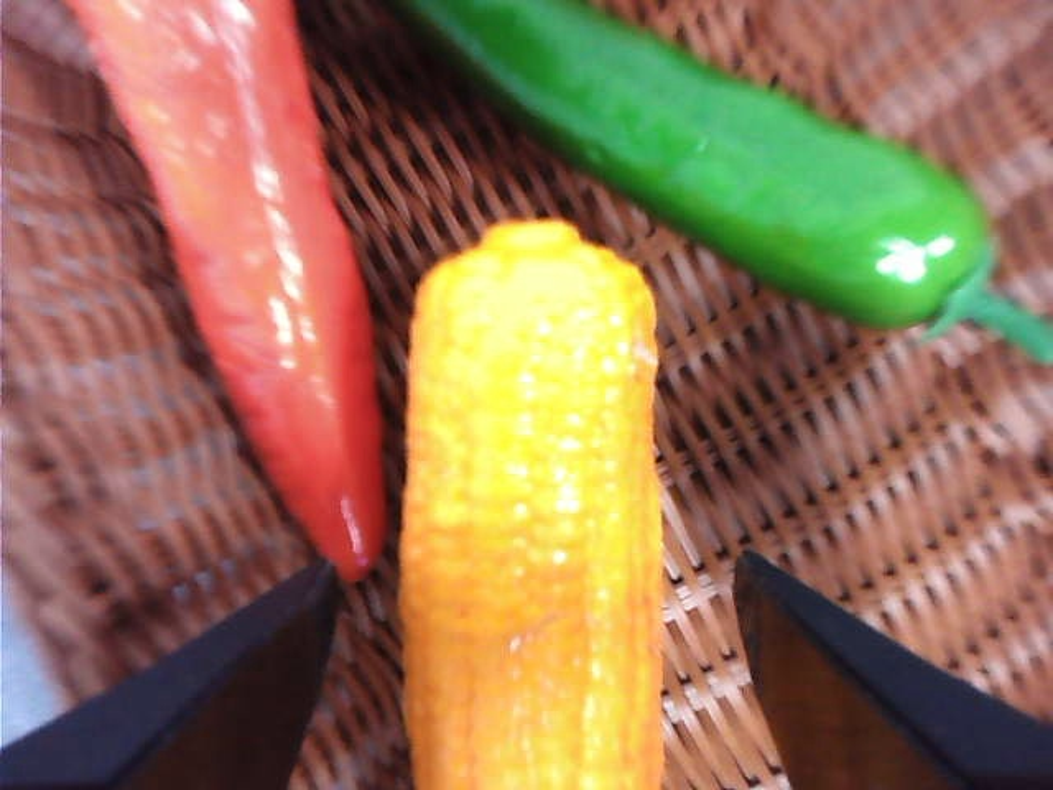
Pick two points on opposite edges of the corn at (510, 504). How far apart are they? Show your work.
True span ≈ 4.5 cm
Endpoints: (403, 505), (659, 504)
Span in the image = √((659 − 403)² + (505 − 504)²) = 256 px
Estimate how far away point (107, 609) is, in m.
0.123
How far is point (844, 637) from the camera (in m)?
0.091
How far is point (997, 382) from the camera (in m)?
0.149
